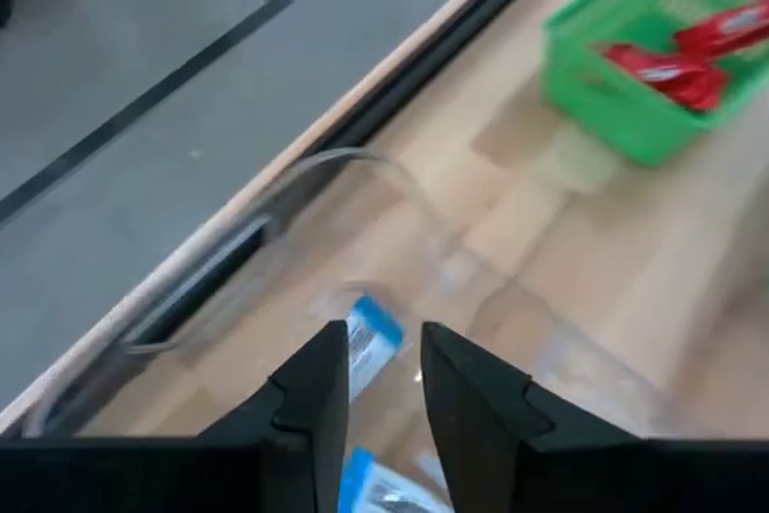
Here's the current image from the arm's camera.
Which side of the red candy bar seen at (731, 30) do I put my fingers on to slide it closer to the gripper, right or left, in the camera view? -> Right
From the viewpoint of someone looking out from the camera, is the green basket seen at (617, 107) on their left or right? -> Right
